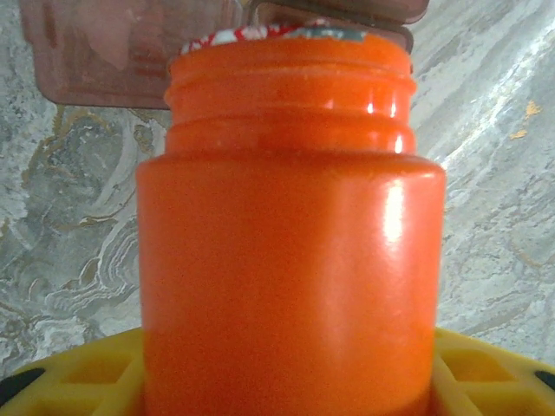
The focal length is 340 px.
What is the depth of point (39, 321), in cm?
15.4
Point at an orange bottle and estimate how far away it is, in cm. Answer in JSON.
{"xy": [291, 207], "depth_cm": 4.9}
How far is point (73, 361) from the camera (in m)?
0.065
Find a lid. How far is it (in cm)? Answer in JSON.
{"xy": [102, 52], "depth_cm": 10.2}
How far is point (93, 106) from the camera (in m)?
0.110
